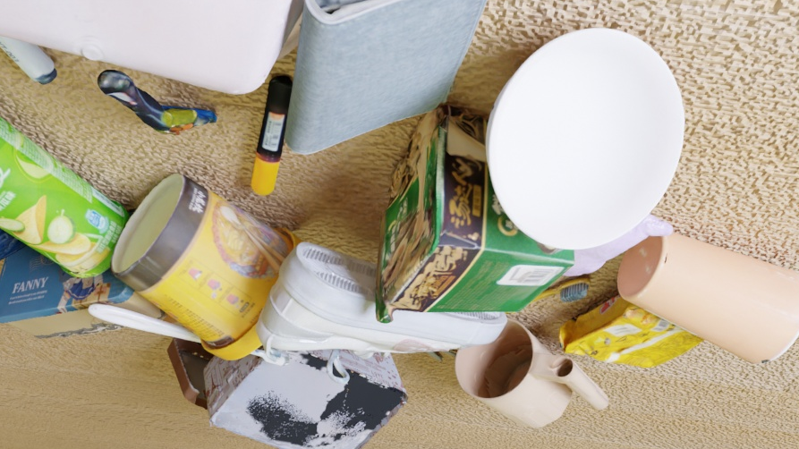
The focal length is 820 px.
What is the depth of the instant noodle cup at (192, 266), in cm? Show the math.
Edge pixels: (125, 224), (265, 301)
True size ≈ 12.6 cm
Apparent size = √((265 − 125)² + (301 − 224)²) = 160 px
Depth = focal length × true size ÷ apparent size = 820 × 12.6 ÷ 160 = 64.6 cm
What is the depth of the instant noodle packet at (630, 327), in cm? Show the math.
Edge pixels: (568, 320), (689, 350)
True size ≈ 10.9 cm
Apparent size = √((689 − 568)² + (350 − 320)²) = 125 px
Depth = focal length × true size ÷ apparent size = 820 × 10.9 ÷ 125 = 71.5 cm
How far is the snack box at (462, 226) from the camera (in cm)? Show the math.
Edge pixels: (455, 107), (455, 311)
True size ≈ 13.5 cm
Apparent size = 311 − 107 = 204 px
Depth = focal length × true size ÷ apparent size = 820 × 13.5 ÷ 204 = 54.3 cm
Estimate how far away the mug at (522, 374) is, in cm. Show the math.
Edge pixels: (457, 351), (607, 405)
True size ≈ 15.6 cm
Apparent size = √((607 − 457)² + (405 − 351)²) = 159 px
Depth = focal length × true size ÷ apparent size = 820 × 15.6 ÷ 159 = 80.5 cm
